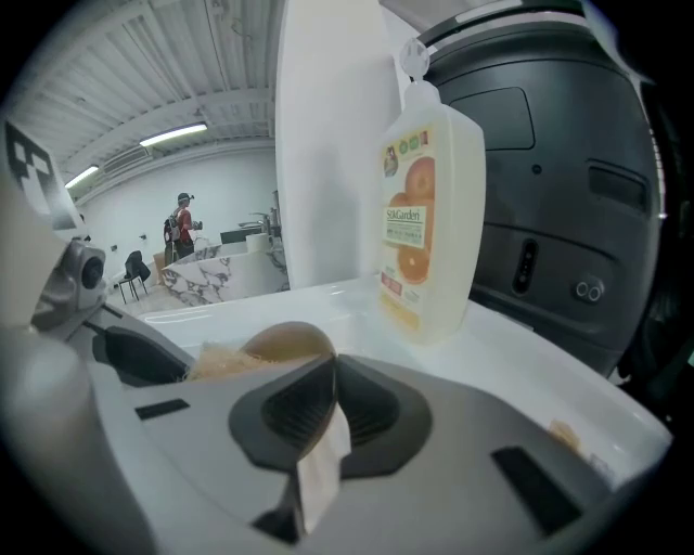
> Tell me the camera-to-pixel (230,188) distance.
about 2.78 m
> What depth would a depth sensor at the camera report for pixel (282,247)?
about 0.58 m
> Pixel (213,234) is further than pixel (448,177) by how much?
about 2.82 m
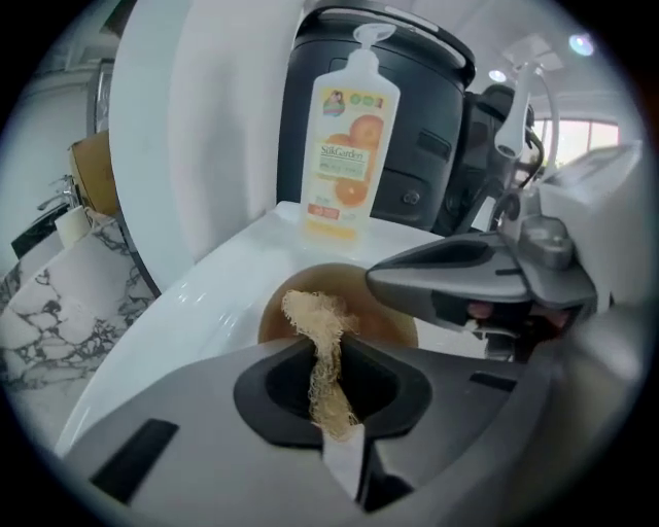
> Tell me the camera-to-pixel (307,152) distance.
about 0.16 m
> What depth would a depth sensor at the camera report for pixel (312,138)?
about 0.15 m
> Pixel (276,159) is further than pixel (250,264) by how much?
about 0.12 m
